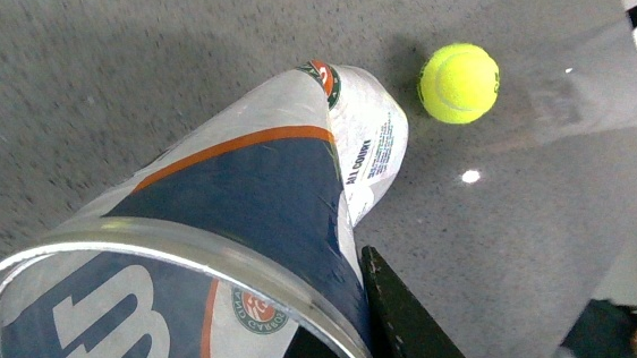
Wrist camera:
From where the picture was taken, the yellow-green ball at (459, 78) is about 36.2 cm away.
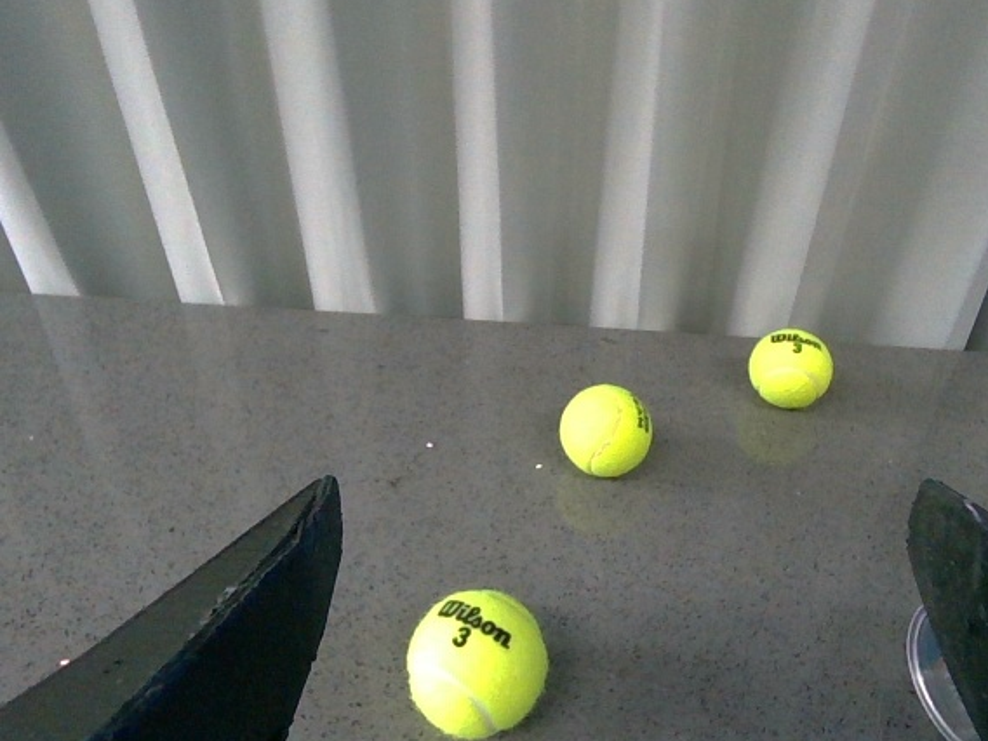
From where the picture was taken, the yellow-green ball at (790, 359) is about 57.4 cm away.
